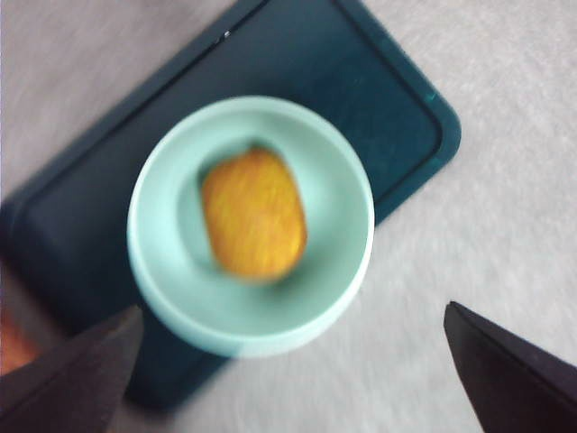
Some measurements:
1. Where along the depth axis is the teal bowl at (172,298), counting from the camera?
21.1 cm.
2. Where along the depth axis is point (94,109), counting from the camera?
26.3 cm.
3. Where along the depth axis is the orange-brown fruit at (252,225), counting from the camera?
21.5 cm.
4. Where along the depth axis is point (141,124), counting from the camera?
26.2 cm.
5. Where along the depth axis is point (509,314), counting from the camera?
26.5 cm.
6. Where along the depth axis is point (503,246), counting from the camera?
26.7 cm.
